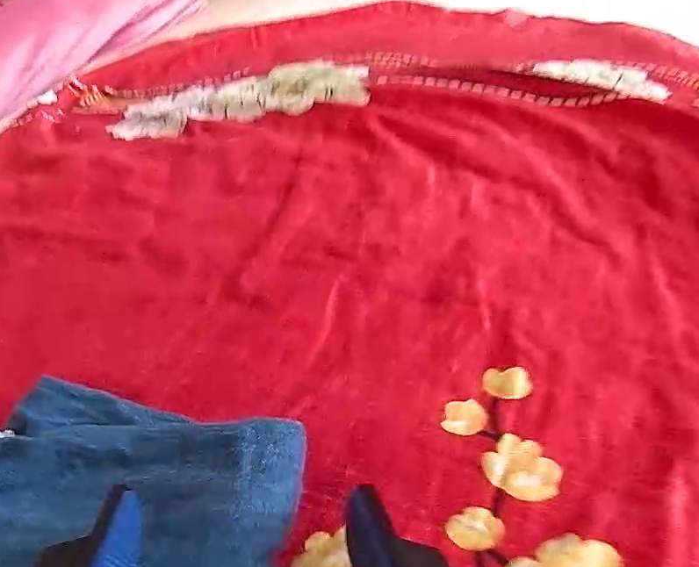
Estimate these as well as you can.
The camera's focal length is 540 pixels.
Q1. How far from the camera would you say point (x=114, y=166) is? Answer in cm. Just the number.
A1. 30.7

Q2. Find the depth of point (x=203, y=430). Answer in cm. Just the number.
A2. 12.8

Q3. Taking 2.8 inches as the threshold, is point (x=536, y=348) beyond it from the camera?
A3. yes

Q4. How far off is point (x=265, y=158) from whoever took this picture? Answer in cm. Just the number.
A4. 28.9

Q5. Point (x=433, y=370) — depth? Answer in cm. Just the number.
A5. 17.4

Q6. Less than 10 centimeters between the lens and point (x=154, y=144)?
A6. no

